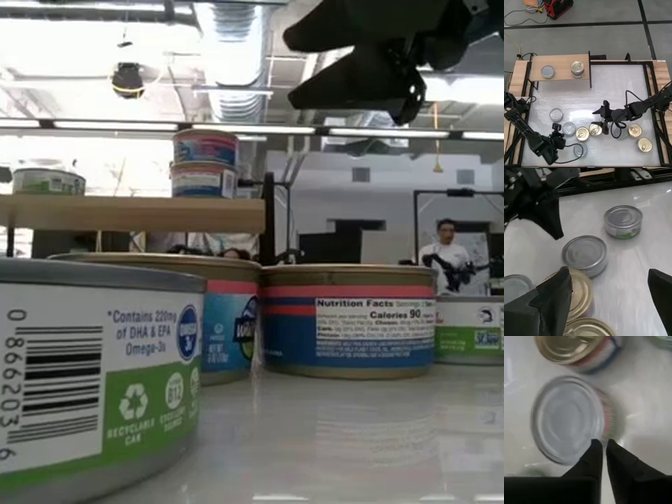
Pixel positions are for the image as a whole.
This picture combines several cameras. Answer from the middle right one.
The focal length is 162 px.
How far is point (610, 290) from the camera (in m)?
0.28
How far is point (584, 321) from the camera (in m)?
0.21
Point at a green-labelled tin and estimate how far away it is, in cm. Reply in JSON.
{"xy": [623, 221], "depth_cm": 35.8}
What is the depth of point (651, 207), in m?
0.44
